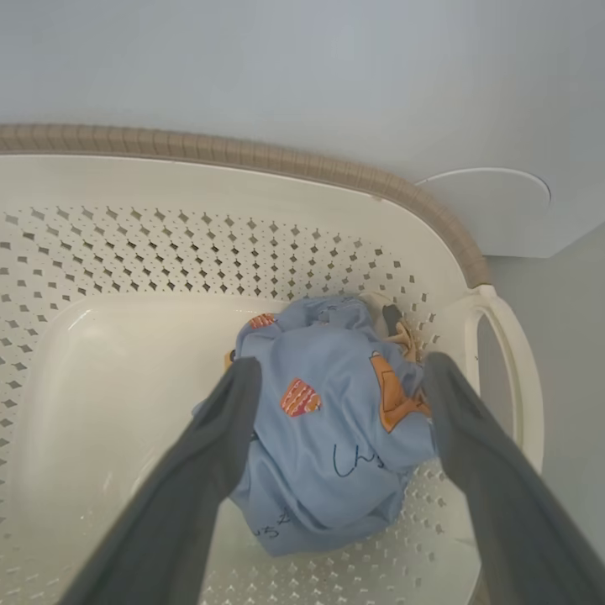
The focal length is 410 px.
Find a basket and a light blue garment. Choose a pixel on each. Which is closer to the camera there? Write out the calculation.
Basket: pixel (13, 400), depth ≈ 25.2 cm
Light blue garment: pixel (318, 492), depth ≈ 19.8 cm
Depths: 19.8 < 25.2
Answer: light blue garment
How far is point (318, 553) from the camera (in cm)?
23.4
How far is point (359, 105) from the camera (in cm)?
17.8
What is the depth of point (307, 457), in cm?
19.7
